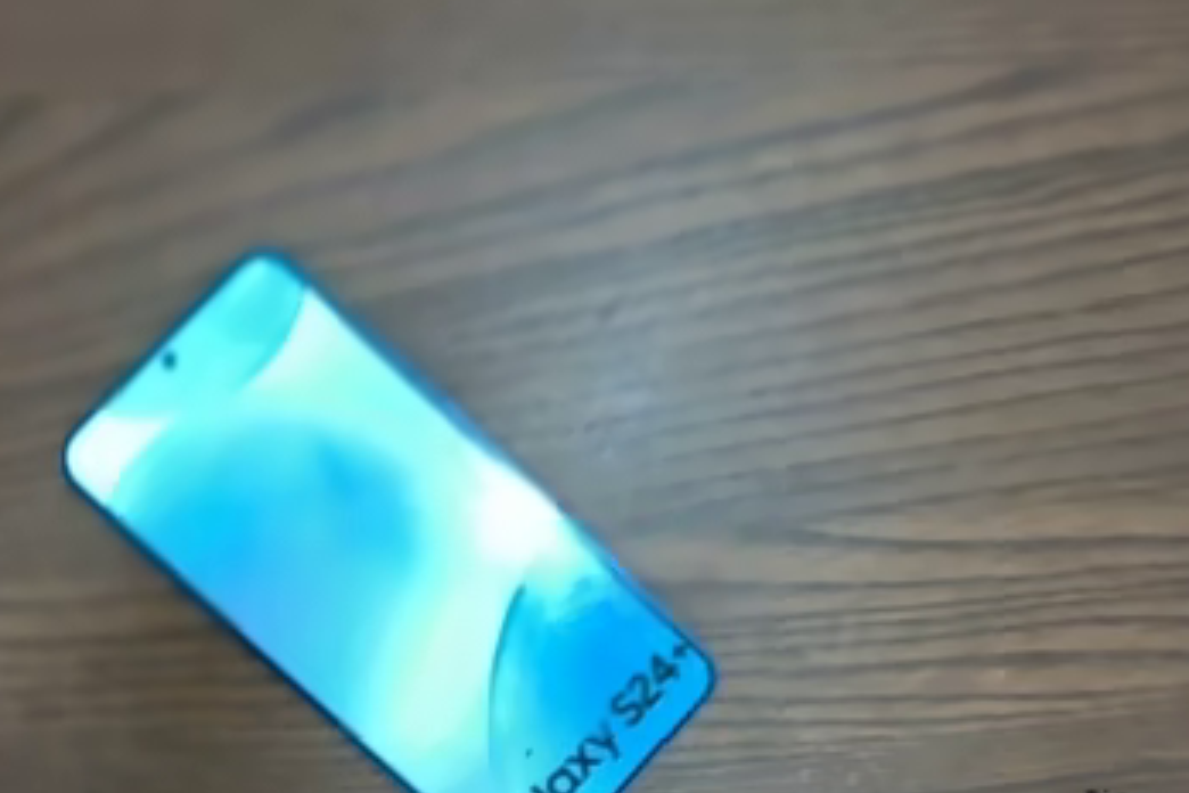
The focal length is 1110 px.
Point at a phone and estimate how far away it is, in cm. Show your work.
Pixel: (391, 562)
Edges: (158, 349), (629, 780)
Size in the image = √((629 − 158)² + (780 − 349)²) = 638 px
Actual size ≈ 15.6 cm
Depth = focal length × actual size ÷ size in the image = 1110 × 15.6 ÷ 638 = 27.1 cm
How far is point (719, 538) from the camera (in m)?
0.29
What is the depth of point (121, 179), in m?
0.28
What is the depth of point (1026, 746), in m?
0.30
